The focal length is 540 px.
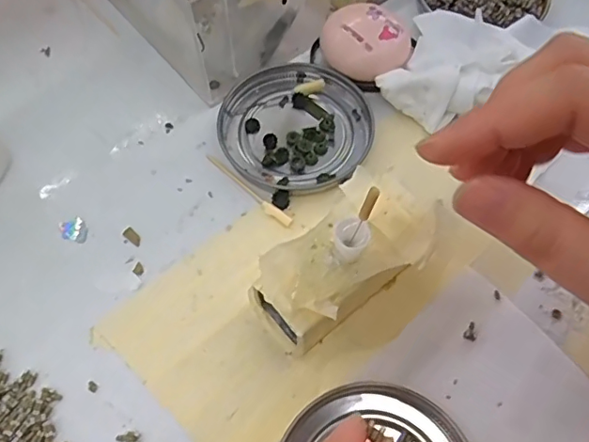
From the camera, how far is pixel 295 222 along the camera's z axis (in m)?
0.266

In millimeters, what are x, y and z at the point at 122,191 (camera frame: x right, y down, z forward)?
(-86, -15, 275)

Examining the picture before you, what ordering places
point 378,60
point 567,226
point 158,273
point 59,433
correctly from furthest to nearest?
point 378,60 > point 158,273 > point 59,433 > point 567,226

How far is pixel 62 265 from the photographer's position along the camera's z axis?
25.8 centimetres

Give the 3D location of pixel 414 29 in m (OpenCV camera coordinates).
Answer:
(0.069, -0.110, 0.315)

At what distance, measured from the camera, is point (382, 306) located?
24.4 centimetres

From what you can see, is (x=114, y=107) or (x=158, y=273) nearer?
(x=158, y=273)

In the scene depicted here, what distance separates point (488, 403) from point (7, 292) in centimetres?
22.1

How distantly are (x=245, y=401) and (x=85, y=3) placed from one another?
0.260 metres

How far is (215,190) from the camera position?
0.276m

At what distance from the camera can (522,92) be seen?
148mm

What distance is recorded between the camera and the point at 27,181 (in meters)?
0.279

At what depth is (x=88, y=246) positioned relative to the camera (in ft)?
0.859

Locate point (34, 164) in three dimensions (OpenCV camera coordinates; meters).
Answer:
(-0.134, -0.029, 0.284)

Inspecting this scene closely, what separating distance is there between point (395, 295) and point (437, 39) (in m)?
0.152

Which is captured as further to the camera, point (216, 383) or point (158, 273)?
point (158, 273)

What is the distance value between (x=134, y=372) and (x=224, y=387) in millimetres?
40

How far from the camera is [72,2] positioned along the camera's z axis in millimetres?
339

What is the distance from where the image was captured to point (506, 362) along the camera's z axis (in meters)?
0.234

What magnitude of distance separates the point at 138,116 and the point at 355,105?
0.118m

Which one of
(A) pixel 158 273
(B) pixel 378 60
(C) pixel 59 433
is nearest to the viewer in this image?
(C) pixel 59 433

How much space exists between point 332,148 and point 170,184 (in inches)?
3.36
